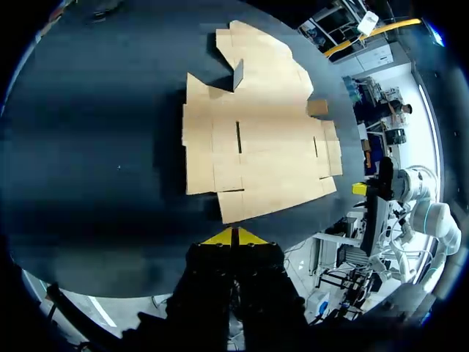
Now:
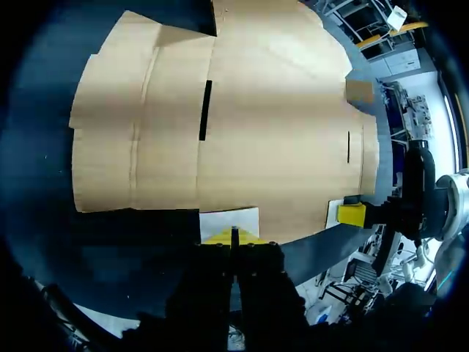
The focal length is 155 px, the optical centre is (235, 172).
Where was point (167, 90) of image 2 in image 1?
[214, 124]
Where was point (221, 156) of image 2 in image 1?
[245, 159]
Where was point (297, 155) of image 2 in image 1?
[281, 155]
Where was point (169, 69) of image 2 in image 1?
[211, 109]
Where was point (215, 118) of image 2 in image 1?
[240, 139]
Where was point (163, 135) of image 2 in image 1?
[216, 149]
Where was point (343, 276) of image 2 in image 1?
[335, 262]
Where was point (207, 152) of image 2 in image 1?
[238, 158]
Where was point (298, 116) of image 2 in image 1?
[280, 132]
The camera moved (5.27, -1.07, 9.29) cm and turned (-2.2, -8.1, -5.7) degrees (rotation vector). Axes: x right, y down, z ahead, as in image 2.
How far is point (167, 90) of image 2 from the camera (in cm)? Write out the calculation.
In image 1: (214, 124)
Lens distortion: too large to triangulate
Depth by eye ≈ 8.9 cm
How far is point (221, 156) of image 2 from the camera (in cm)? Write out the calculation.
In image 1: (245, 159)
Lens distortion: small
Corrected for the turn = (245, 159) rotated by (2.2, 8.1, 5.7) degrees = (269, 155)
Disparity in x = 269 - 221 = 48 px
Pixels from centre = 269 - 235 = 34 px
Depth = (focal length × move right - pixels from centre × move ahead) / disparity = (155 × 5.27 - 34 × 9.29) / 48 = (816.85 - 315.86) / 48 = 500.99 / 48 = 10.4 cm
